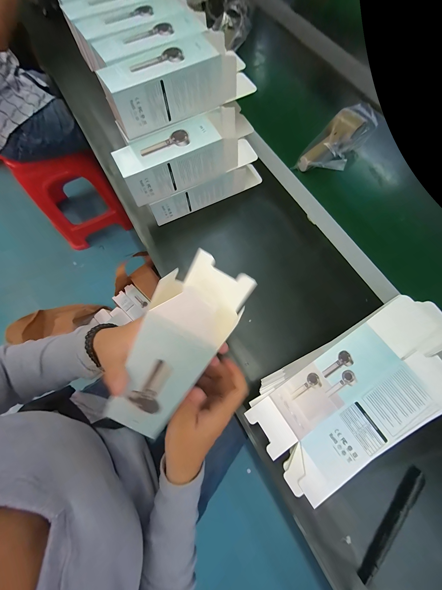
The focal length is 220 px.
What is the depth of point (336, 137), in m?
0.430
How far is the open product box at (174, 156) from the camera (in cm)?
35.8
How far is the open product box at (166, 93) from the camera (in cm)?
32.1
